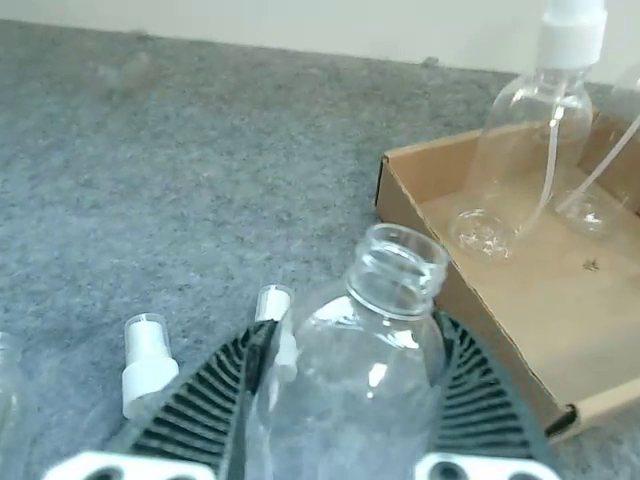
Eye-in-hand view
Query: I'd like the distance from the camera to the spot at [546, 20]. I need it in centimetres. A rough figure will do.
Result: Approximately 17 cm.
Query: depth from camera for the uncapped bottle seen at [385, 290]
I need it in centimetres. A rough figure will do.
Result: I'd say 10 cm.
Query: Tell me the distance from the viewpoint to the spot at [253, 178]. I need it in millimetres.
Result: Close to 288 mm.
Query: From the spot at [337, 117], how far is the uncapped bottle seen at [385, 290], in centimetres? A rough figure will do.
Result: It comes to 26 cm.
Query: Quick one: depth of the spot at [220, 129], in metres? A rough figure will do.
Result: 0.32 m, roughly.
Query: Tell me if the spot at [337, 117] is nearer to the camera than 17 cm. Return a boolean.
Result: False
